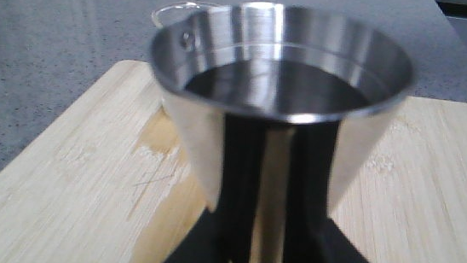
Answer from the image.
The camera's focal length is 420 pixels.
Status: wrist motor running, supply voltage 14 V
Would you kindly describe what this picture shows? A shiny metal cup with a wide open top is on a light wooden board, with a grey speckled surface behind it.
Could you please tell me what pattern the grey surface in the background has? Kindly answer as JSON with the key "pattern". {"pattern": "speckled"}
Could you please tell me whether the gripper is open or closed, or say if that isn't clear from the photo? Not clear from this photo
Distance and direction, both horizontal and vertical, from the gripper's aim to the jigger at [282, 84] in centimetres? 0.4 cm to the right and 4.2 cm up
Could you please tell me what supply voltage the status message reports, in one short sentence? The reported supply voltage is 14 V.
